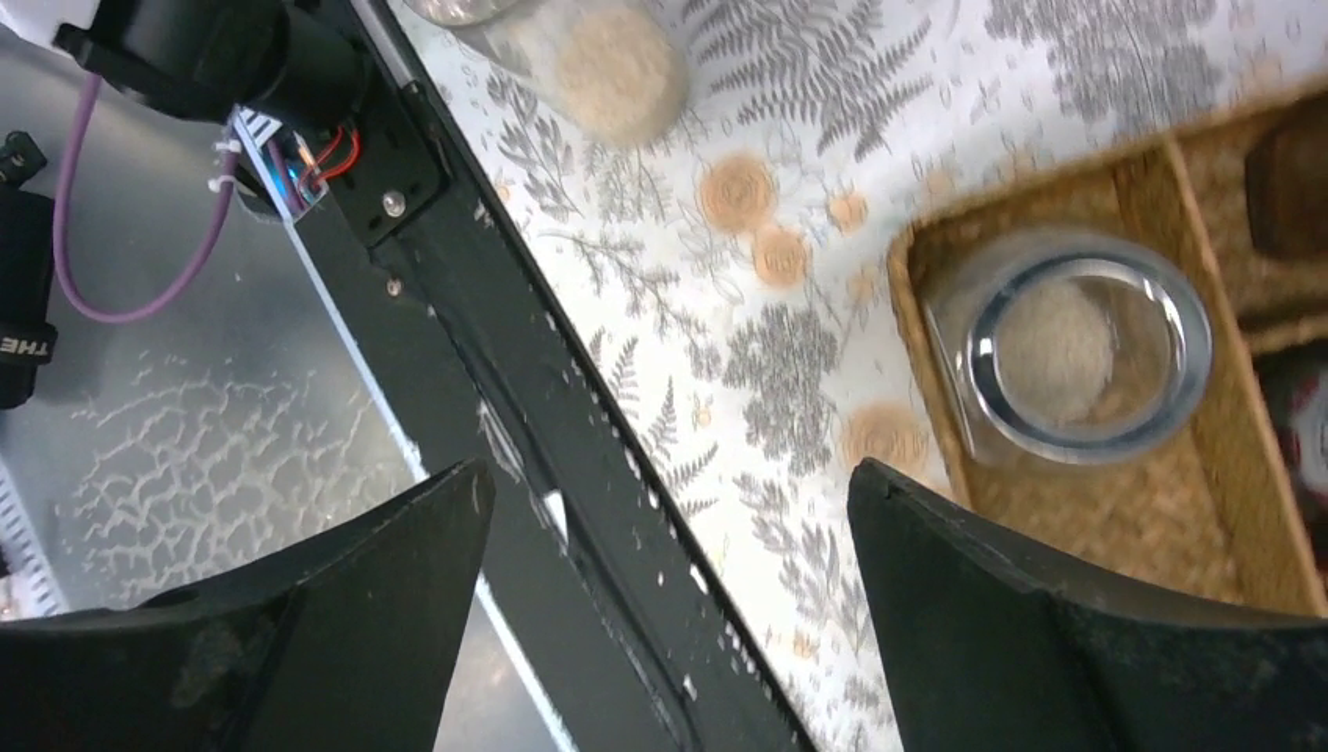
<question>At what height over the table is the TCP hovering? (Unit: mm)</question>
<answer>The drop is 203 millimetres.</answer>
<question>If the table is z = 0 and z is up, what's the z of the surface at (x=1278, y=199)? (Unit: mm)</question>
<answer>Its height is 21 millimetres.</answer>
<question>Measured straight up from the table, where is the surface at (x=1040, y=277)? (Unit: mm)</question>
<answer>It's 106 millimetres up.</answer>
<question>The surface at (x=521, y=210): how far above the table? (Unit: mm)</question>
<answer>It's 0 millimetres up.</answer>
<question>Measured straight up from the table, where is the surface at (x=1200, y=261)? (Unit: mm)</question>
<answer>Its height is 60 millimetres.</answer>
